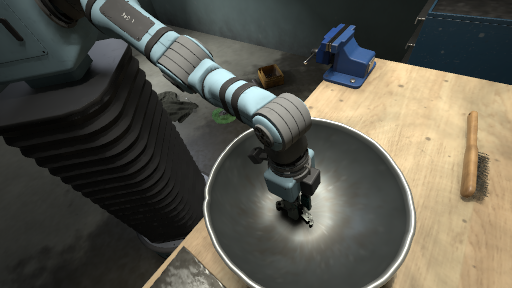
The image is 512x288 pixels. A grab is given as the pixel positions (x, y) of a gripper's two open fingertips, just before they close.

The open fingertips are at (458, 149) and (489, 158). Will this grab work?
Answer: Yes

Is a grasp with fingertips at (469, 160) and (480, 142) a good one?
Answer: No

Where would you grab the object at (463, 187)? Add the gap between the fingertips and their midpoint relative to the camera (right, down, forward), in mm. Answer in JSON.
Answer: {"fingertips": [[451, 149], [499, 163]], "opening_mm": 86, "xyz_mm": [495, 28, 509]}

